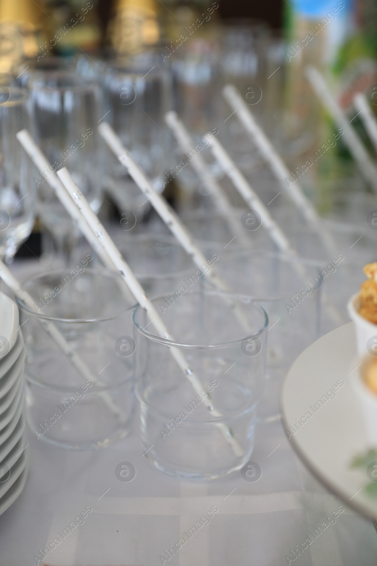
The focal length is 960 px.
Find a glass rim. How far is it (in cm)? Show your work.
Pixel: (204, 346)
Endpoints: (137, 329), (268, 316)
Size in the image = √((268 − 137)² + (329 − 316)²) = 132 px
Actual size ≈ 7.8 cm
Depth = focal length × actual size ÷ size in the image = 960 × 7.8 ÷ 132 = 56.7 cm
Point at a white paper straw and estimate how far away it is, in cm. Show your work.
Pixel: (139, 296)
Endpoints: (60, 170), (241, 455)
Size in the image = √((241 − 60)² + (455 − 170)²) = 338 px
Actual size ≈ 20.5 cm
Depth = focal length × actual size ÷ size in the image = 960 × 20.5 ÷ 338 = 58.2 cm
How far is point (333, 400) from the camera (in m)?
0.49
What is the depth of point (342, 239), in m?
0.76
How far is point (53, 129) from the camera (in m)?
0.74
